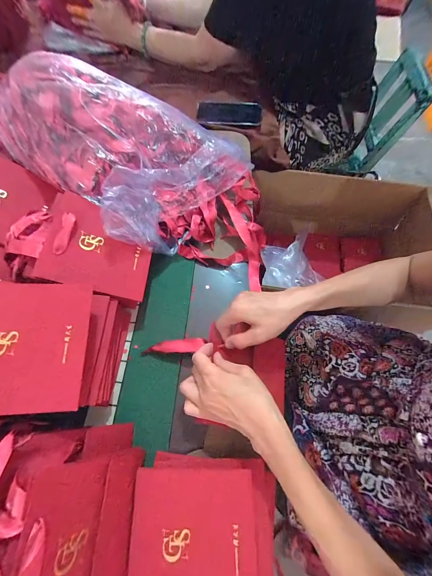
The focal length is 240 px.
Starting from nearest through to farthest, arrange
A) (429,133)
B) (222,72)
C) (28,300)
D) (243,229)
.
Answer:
1. (28,300)
2. (243,229)
3. (222,72)
4. (429,133)

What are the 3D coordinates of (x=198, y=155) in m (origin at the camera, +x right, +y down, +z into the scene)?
(-0.028, -0.213, 0.385)

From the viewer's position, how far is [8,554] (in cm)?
20.2

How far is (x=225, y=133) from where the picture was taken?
565 mm

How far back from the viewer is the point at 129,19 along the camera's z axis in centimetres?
67.2

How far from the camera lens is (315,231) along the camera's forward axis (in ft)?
2.80

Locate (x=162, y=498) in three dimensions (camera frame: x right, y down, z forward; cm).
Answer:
(-6.3, 24.9, 28.3)

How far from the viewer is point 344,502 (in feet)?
1.11

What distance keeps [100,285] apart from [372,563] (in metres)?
0.41

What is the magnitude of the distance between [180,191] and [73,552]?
436 millimetres

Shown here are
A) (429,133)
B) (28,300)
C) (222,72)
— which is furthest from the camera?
(429,133)

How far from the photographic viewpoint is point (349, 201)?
0.75m

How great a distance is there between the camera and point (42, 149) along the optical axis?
0.37m

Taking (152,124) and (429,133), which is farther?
(429,133)

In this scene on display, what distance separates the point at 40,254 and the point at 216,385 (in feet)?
0.91

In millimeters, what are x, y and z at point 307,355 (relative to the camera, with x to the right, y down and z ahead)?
(173, 128, 456)

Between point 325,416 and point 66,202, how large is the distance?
0.53m

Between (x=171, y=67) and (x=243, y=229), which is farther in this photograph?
(x=171, y=67)

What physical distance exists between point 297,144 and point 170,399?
765 mm

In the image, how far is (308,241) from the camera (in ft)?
2.91

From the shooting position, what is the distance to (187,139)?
0.39 metres

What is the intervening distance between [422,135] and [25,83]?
171.5 centimetres
